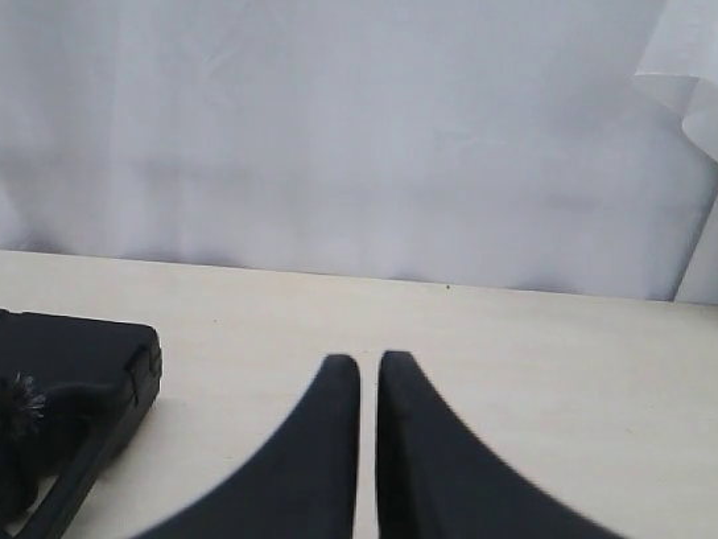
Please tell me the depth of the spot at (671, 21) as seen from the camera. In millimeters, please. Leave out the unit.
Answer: 580
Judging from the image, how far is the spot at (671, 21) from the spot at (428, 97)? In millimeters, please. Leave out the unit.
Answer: 222
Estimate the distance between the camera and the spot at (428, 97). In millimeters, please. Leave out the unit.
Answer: 637
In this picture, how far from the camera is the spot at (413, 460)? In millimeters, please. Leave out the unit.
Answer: 80
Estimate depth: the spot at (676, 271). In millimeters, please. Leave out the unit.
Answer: 732
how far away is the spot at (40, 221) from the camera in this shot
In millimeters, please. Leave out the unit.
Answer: 707
